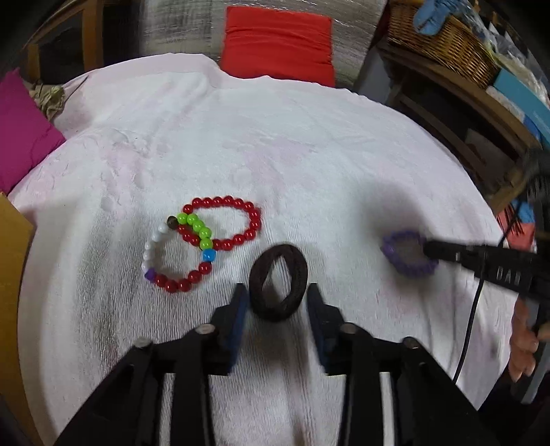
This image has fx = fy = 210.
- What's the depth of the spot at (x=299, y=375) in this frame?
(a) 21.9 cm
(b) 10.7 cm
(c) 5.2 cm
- (b) 10.7 cm
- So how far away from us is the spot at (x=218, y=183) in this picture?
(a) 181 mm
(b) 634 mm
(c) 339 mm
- (a) 181 mm
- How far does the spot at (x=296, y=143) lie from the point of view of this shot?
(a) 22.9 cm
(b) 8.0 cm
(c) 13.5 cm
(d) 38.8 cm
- (a) 22.9 cm
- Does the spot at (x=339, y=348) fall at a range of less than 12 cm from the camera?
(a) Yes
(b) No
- (a) Yes
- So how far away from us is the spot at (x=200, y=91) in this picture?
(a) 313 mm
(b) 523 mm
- (a) 313 mm
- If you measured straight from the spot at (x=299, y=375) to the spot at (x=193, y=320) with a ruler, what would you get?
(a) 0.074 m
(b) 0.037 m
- (a) 0.074 m
